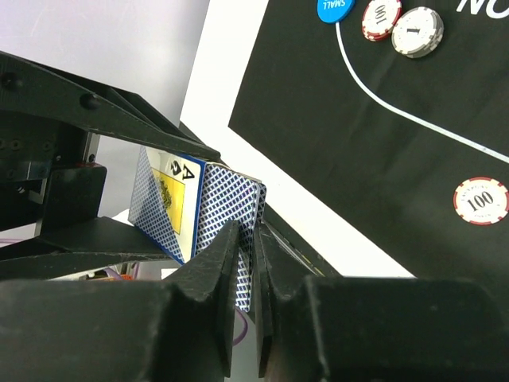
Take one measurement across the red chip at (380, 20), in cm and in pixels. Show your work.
Real span ≈ 3.7 cm
Edges: (362, 20), (397, 20)
Span in pixels = 397 − 362 = 35 px
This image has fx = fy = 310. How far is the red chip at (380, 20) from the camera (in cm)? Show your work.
Depth = focal length × real span ÷ span in pixels = 310 × 3.7 ÷ 35 = 32.8 cm
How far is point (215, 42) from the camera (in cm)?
54.9
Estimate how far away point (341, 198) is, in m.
0.364
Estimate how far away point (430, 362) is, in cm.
2.9
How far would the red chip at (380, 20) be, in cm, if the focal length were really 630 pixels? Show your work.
Depth = focal length × real span ÷ span in pixels = 630 × 3.7 ÷ 35 = 66.6 cm
